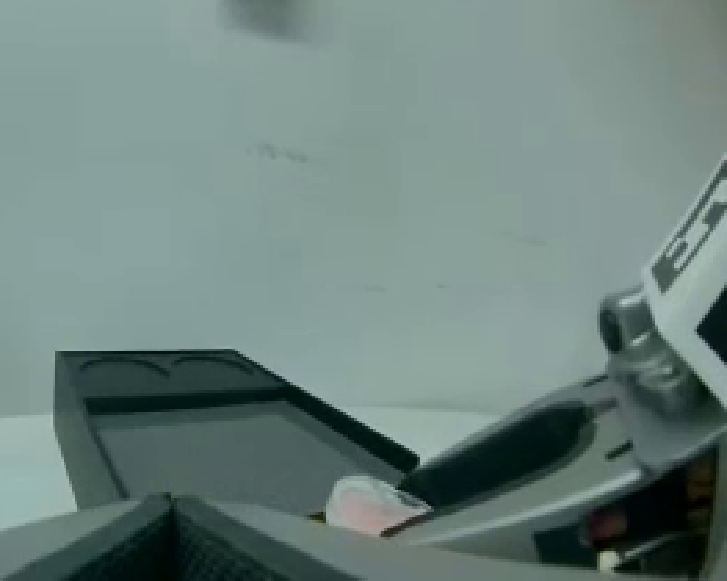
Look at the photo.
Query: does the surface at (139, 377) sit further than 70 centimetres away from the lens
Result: no
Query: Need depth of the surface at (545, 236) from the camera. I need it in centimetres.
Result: 74.4 centimetres
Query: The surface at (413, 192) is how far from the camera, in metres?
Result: 0.606 metres
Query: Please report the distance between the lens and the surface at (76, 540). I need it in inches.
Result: 2.6 inches
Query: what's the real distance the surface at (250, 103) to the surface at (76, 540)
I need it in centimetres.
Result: 50.9 centimetres
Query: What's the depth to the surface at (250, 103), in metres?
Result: 0.480 metres
